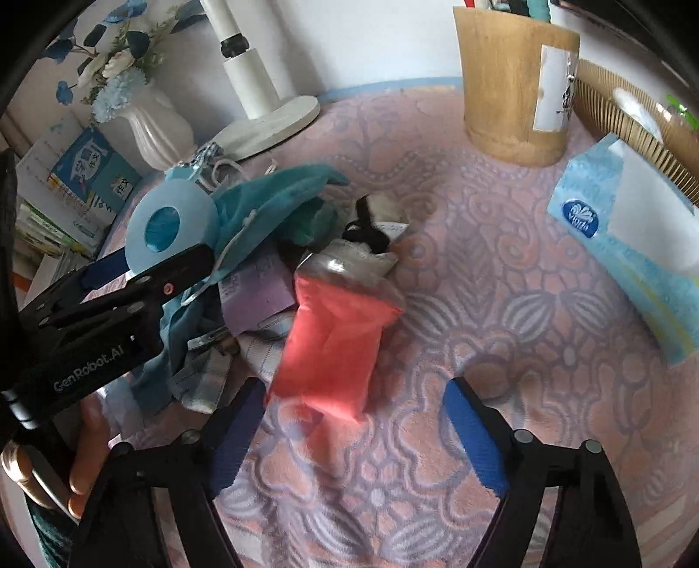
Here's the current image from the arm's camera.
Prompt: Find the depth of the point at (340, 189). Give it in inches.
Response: Measured from the camera, the point at (340, 189) is 7.1 in away.

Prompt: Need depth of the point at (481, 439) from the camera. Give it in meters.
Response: Looking through the camera, the point at (481, 439) is about 0.074 m away.

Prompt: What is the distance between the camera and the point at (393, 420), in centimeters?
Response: The point at (393, 420) lies at roughly 11.4 cm from the camera.

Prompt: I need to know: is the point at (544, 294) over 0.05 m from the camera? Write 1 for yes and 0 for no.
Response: 1

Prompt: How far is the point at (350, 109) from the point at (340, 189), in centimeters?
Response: distance from the point at (350, 109) to the point at (340, 189) is roughly 14.8 cm

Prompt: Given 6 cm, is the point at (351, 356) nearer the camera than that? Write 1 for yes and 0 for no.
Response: 0

